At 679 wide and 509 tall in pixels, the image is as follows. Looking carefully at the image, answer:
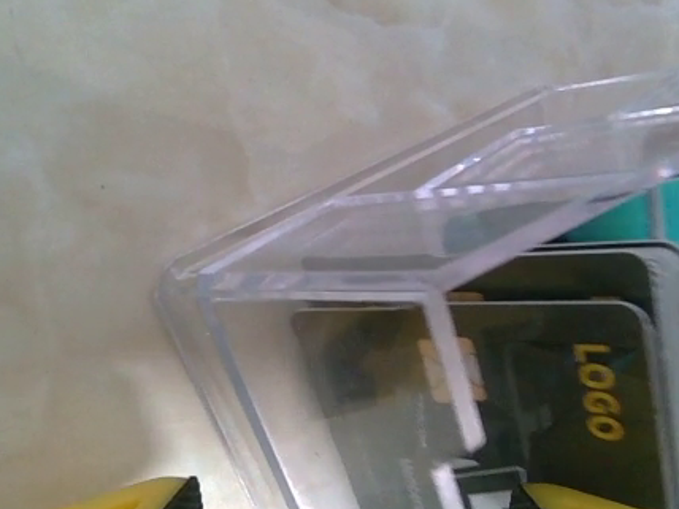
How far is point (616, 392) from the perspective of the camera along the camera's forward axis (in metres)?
0.078

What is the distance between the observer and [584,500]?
0.080 meters

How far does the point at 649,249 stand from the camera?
0.075 metres

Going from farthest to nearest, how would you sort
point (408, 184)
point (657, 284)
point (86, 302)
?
1. point (408, 184)
2. point (86, 302)
3. point (657, 284)

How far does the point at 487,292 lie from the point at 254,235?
0.042m

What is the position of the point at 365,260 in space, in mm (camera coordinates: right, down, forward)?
(4, 1, 89)

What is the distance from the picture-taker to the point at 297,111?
10.8 cm

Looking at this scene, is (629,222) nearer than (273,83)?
Yes

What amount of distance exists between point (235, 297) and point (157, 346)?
0.015 m

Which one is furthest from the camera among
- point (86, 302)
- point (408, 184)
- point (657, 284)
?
point (408, 184)

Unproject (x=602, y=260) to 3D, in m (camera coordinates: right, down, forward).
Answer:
(0.031, 0.001, 0.074)

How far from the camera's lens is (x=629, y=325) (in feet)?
0.242

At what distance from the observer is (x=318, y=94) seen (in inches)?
4.32

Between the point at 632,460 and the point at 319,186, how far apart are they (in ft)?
0.216

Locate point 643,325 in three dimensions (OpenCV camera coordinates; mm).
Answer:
(36, 8, 73)

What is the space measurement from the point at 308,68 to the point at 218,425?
63 mm

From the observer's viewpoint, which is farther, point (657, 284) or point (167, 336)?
point (167, 336)

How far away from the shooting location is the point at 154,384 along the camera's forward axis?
0.327 feet

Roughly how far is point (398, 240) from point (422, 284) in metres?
0.017

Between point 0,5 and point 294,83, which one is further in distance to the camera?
point 294,83

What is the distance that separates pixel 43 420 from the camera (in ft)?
0.300

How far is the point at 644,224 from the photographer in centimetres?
8.4

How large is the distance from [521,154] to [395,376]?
54mm
